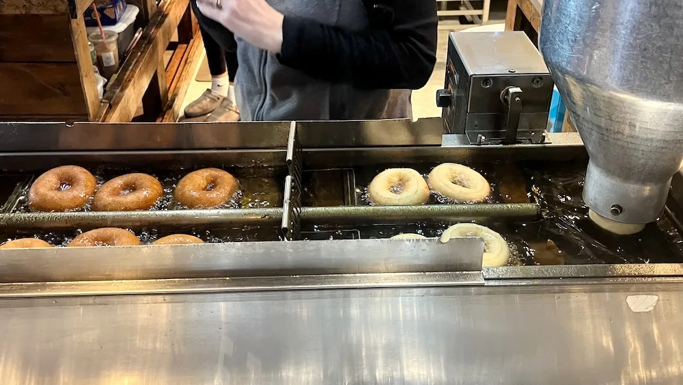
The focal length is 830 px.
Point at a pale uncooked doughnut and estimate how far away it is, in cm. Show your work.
Location: (490, 242)
Opposite edges: (451, 226), (509, 256)
Span in pixels = √((509 - 451)² + (256 - 226)²) = 65 px
True span ≈ 8.5 cm
Distance from the camera = focal length × true span / span in pixels = 830 × 8.5 / 65 = 108.5 cm
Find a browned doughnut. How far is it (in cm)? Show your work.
Location: (106, 238)
Opposite edges: (67, 245), (136, 236)
Span in pixels = √((136 - 67)² + (245 - 236)²) = 70 px
True span ≈ 9.2 cm
Distance from the camera = focal length × true span / span in pixels = 830 × 9.2 / 70 = 109.1 cm
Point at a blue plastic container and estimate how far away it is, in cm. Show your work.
Location: (556, 112)
Opposite edges: (556, 87), (556, 132)
Span in pixels = 132 - 87 = 45 px
True span ≈ 9.2 cm
Distance from the camera = focal length × true span / span in pixels = 830 × 9.2 / 45 = 169.7 cm
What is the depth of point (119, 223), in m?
1.096
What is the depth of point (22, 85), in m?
1.472
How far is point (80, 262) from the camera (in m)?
0.931
